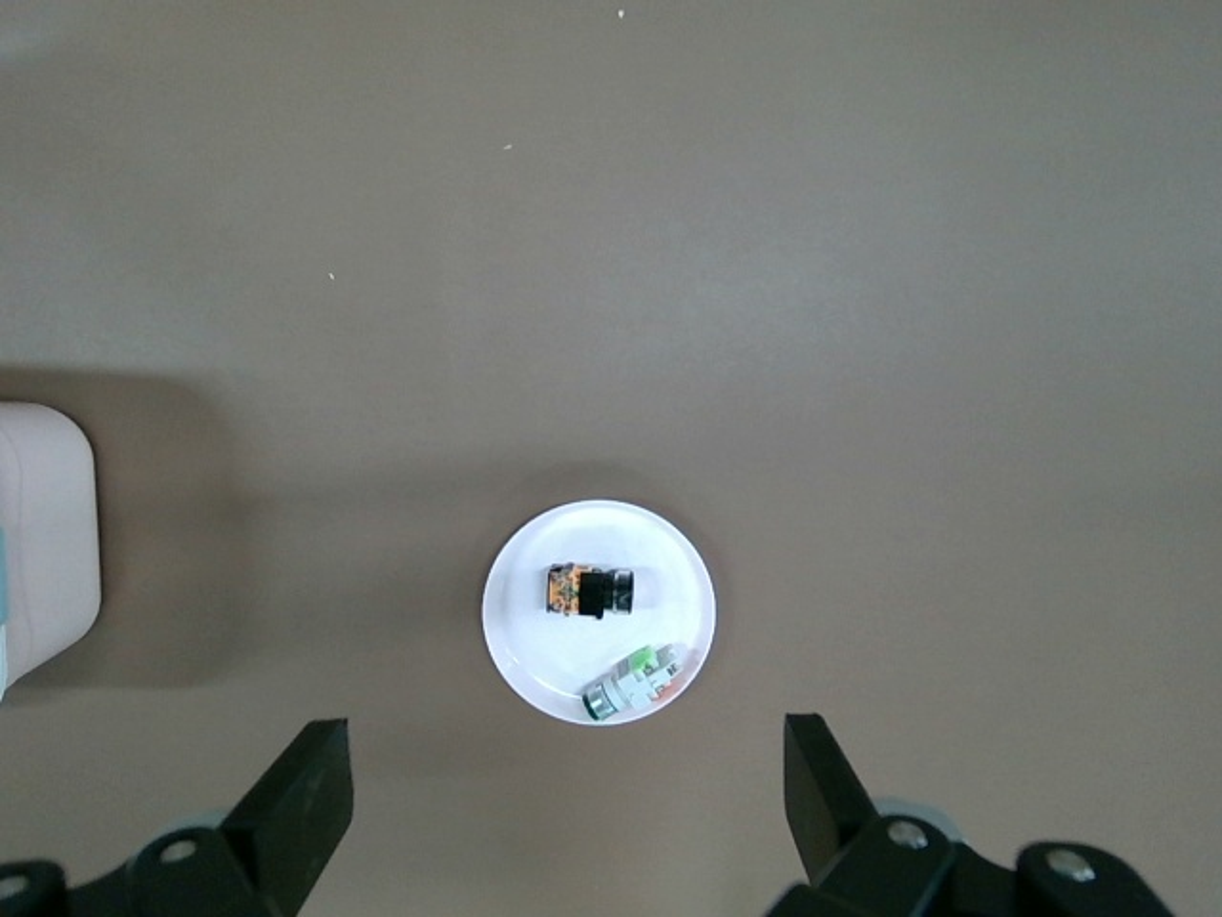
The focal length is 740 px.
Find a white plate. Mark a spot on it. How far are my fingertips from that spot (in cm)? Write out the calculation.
Where the fingertips would meet: pixel (566, 730), depth ≈ 16.4 cm
White plate: pixel (548, 654), depth ≈ 60.4 cm
Ahead = object depth - fingertip depth = 60.4 - 16.4 = 44.0 cm
Right of the fingertips ≈ -4.3 cm
Down from the fingertips ≈ 9.8 cm
Distance = sqrt(ahead^2 + right^2 + down^2) = sqrt(44.0^2 + (-4.3)^2 + 9.8^2) = 45.3 cm
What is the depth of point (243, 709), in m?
0.611
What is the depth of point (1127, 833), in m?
0.630
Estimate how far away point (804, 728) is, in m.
0.141
